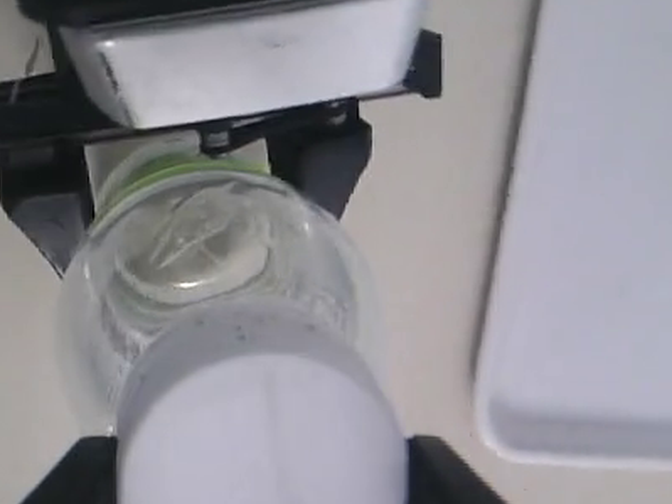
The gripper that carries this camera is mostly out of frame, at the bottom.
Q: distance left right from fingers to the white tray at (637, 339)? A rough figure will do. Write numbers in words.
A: right eight inches
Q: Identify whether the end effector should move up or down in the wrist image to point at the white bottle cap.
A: up
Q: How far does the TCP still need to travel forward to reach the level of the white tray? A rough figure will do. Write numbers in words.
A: eleven inches
